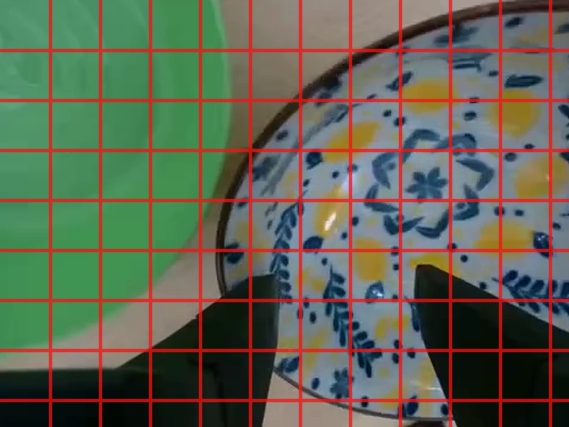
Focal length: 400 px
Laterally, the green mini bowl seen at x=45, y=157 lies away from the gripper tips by 9.1 cm to the left.
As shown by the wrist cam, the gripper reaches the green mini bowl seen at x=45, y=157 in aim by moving up.
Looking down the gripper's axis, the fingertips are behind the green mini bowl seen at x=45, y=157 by 2.3 cm.
